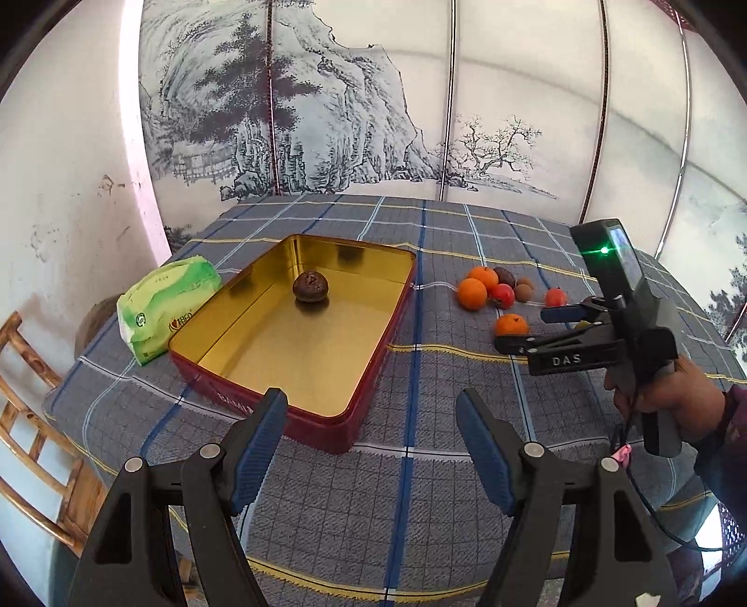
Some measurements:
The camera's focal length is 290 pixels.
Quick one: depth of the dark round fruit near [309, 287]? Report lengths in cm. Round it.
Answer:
Approx. 32 cm.
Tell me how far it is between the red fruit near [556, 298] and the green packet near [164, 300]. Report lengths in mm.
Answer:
Approx. 464 mm.
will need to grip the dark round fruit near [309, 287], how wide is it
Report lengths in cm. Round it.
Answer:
Approx. 4 cm.
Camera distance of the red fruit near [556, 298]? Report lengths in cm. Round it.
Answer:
Approx. 32 cm.
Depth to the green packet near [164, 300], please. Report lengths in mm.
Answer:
Approx. 246 mm.
